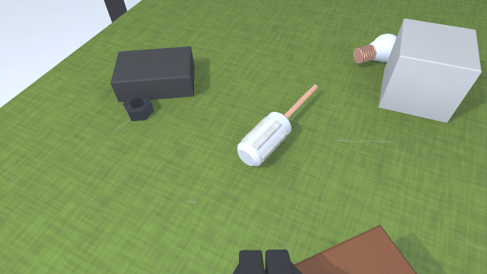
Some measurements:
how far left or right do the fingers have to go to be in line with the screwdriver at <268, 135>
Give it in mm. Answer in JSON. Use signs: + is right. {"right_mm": 13}
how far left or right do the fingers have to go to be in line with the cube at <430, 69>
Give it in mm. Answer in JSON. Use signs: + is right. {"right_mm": 123}
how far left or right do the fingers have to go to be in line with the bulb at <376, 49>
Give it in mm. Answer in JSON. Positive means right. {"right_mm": 112}
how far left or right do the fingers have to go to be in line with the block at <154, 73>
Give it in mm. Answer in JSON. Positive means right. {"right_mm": -73}
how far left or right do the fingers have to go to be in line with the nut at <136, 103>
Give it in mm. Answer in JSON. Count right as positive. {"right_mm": -88}
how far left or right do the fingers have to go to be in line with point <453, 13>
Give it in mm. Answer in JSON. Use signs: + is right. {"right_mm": 223}
